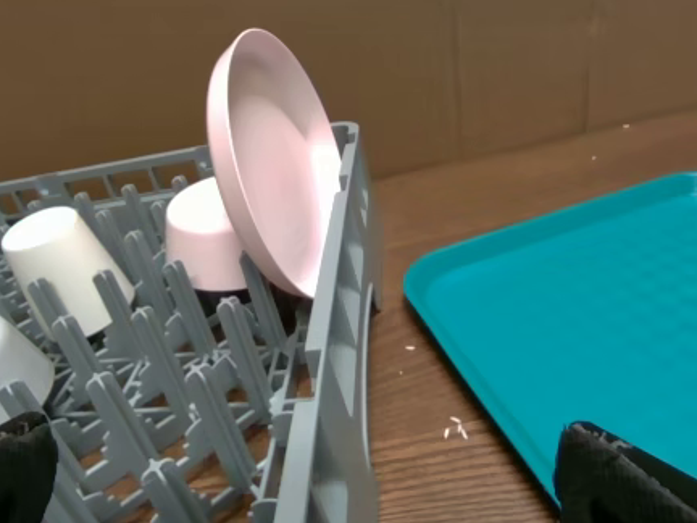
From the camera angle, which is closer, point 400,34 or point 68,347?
point 68,347

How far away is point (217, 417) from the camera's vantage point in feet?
0.794

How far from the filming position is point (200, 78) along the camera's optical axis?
53.2 centimetres

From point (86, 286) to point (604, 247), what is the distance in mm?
394

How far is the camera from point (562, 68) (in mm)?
583

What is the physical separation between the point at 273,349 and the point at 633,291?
0.249m

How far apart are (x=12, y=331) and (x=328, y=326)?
0.689 feet

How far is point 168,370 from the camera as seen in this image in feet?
0.992

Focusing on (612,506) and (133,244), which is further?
(133,244)

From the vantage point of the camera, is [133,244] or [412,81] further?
[412,81]

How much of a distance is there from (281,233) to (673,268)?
0.276 m

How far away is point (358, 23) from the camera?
0.525 meters

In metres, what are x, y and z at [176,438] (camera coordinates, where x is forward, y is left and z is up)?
(0.317, 0.107, -0.109)

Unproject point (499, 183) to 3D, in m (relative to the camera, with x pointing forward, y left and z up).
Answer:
(0.550, -0.153, 0.080)

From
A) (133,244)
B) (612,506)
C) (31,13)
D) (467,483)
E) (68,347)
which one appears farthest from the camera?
(31,13)

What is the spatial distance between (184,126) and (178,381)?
33.8 centimetres

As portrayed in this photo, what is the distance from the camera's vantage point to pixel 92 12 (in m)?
0.485

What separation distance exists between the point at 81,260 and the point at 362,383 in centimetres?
22.9

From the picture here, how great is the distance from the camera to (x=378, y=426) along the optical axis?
0.312 metres

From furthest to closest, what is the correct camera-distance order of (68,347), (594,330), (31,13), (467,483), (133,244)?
(31,13) → (133,244) → (594,330) → (68,347) → (467,483)

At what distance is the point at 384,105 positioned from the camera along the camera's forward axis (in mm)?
576

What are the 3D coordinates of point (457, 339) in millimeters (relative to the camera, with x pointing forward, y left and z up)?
(360, -72, -53)

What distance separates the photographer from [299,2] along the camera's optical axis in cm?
50.7
